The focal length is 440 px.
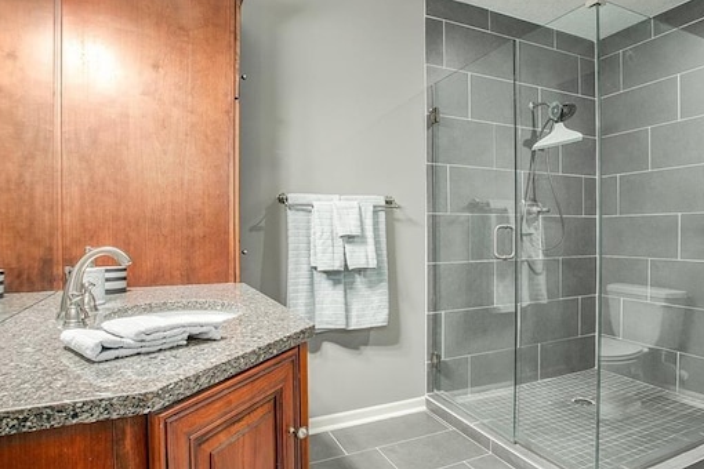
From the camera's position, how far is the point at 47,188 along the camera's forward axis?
1586mm

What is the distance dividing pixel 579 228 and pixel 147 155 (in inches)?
72.7

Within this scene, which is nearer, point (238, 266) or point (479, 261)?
point (238, 266)

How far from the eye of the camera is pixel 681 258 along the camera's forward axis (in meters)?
2.21

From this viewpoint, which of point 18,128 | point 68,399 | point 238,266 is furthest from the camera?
point 238,266

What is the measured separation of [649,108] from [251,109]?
2.05 metres

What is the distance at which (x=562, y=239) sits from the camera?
7.03 feet

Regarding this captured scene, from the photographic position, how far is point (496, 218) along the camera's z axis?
7.51ft

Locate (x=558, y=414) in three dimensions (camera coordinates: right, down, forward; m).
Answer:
(1.01, 0.88, 2.06)

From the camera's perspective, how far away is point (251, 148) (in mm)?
2227

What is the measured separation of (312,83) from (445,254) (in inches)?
47.2

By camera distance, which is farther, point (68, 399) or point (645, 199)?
point (645, 199)

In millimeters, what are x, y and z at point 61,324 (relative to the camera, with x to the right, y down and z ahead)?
(-666, 210, 1069)

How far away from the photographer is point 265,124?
2.26 m

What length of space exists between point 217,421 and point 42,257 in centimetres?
110

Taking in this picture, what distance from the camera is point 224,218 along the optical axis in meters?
1.82

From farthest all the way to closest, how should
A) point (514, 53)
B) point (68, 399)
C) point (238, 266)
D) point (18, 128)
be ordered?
point (514, 53) > point (238, 266) > point (18, 128) > point (68, 399)

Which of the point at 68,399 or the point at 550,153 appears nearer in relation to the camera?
the point at 68,399

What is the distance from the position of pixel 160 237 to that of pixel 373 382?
139 cm

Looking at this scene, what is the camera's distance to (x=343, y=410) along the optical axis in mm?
2381

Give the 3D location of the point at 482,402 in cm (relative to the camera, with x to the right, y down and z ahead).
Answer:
(71, 91, 232)

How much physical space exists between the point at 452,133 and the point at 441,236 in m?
0.61

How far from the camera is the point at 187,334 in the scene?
91 centimetres
